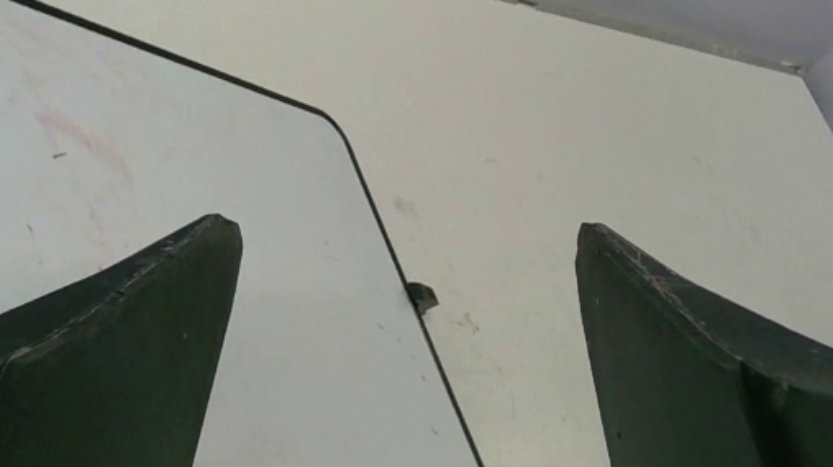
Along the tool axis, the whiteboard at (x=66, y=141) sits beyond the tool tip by 4 in.
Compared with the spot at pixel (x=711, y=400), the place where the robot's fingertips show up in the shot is higher.
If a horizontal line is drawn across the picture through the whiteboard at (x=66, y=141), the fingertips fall below it.
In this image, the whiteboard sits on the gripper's left.
